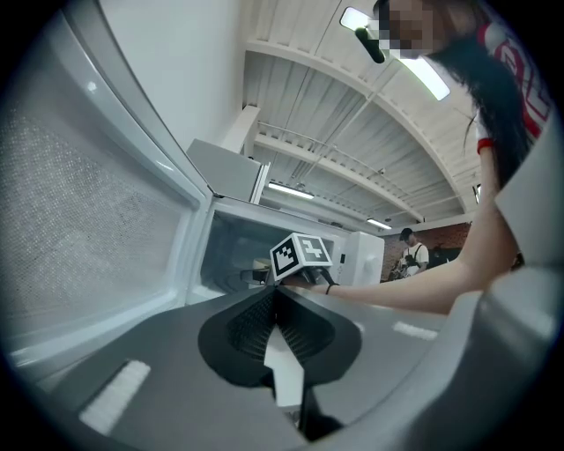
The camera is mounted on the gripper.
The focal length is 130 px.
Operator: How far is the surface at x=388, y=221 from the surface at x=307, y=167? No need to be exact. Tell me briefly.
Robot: Roughly 3.1 m in a straight line.
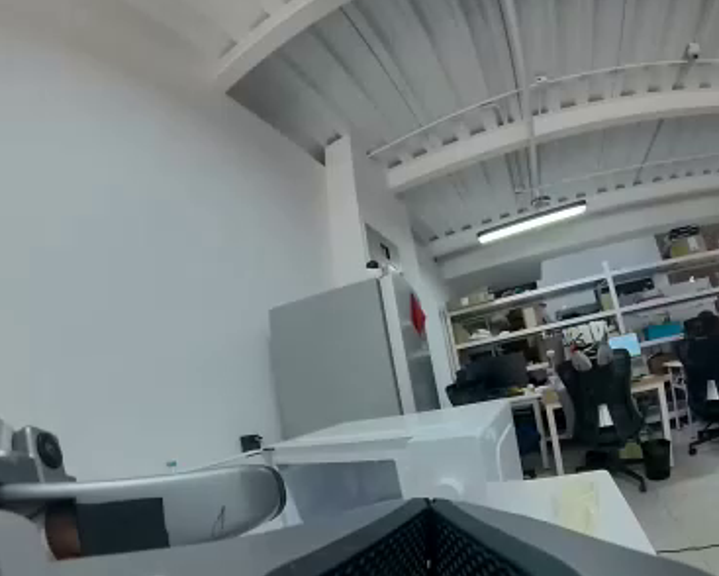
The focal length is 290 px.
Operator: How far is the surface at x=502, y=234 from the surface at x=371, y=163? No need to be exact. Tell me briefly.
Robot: Roughly 1.5 m in a straight line.
